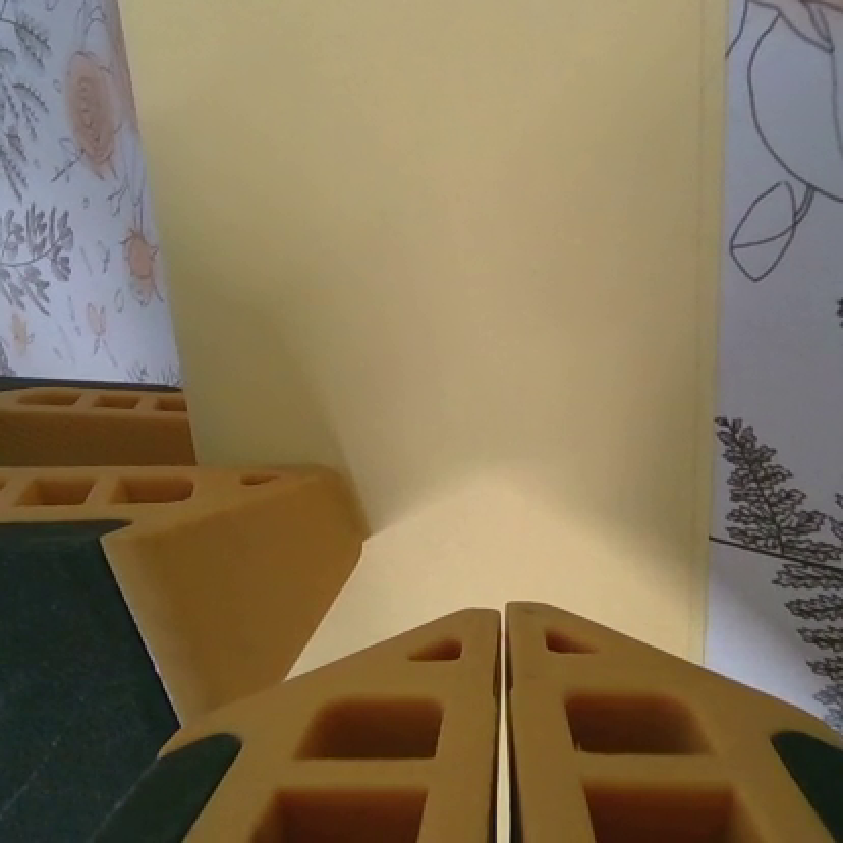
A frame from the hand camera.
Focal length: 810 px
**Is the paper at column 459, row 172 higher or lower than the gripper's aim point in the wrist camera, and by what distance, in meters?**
0.047 m up

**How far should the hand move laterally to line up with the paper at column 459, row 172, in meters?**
0.006 m left

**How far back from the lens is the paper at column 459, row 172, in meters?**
around 0.104 m

